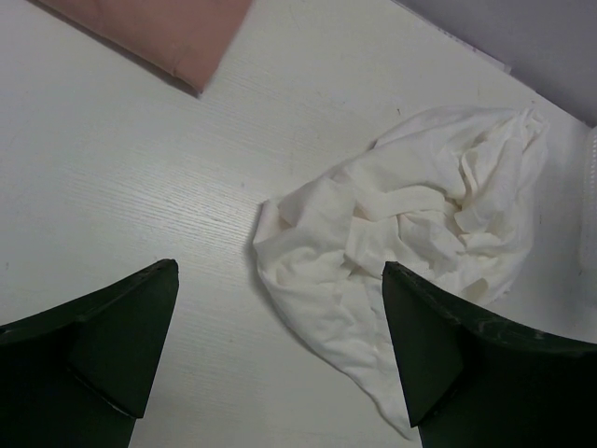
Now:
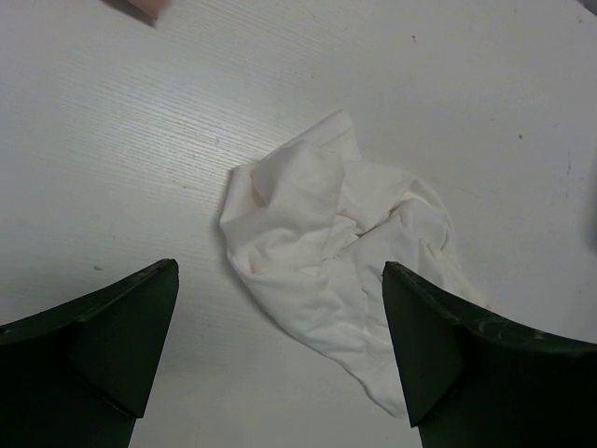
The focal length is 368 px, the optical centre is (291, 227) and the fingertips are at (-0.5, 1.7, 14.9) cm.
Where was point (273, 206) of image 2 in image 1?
[299, 226]
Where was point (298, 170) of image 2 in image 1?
[319, 198]
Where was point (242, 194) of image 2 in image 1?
[271, 221]
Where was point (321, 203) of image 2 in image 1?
[337, 226]
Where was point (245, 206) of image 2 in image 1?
[274, 230]
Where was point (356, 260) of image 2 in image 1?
[365, 281]
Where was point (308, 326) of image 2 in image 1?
[326, 336]
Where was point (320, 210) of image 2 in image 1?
[337, 232]
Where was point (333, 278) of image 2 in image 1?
[346, 295]
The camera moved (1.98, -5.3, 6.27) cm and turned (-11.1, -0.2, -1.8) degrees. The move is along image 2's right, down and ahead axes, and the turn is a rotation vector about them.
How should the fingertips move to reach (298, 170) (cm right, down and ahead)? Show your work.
Match in image 1: (319, 198)
Lens distortion: small
Corrected for the turn = (319, 198) rotated by (11.1, 0.2, 1.8) degrees = (323, 125)
Shift in y = 125 - 170 = -45 px
Pixels from centre = 125 - 227 = -102 px
Depth = (focal length * move down - pixels from centre * move ahead) / shift = (368 * (-5.3) - (-102) * 6.27) / (-45) = (-1950.4 - (-639.54)) / (-45) = -1310.86 / (-45) = 29.1 cm
Right of the camera = (x - centre x) * depth / focal length = (298 - 291) * 29.1 / 368 = 0.6 cm
Down from the camera = (y - centre y) * depth / focal length = (170 - 227) * 29.1 / 368 = -4.5 cm
From the fingertips = (right, down, depth) - fingertips = (0.6, -4.5, 29.1) - (-0.5, 1.7, 14.9) = (1.1, -6.2, 14.2) cm
Between the fingers? no
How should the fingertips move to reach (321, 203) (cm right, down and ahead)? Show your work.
Match in image 1: (337, 226)
Lens distortion: small
Corrected for the turn = (337, 226) rotated by (11.1, 0.2, 1.8) degrees = (340, 155)
Shift in y = 155 - 203 = -48 px
Pixels from centre = 155 - 227 = -72 px
Depth = (focal length * move down - pixels from centre * move ahead) / shift = (368 * (-5.3) - (-72) * 6.27) / (-48) = (-1950.4 - (-451.44)) / (-48) = -1498.96 / (-48) = 31.2 cm
Right of the camera = (x - centre x) * depth / focal length = (321 - 291) * 31.2 / 368 = 2.5 cm
Down from the camera = (y - centre y) * depth / focal length = (203 - 227) * 31.2 / 368 = -2.0 cm
From the fingertips = (right, down, depth) - fingertips = (2.5, -2.0, 31.2) - (-0.5, 1.7, 14.9) = (3.0, -3.7, 16.3) cm
Between the fingers? no
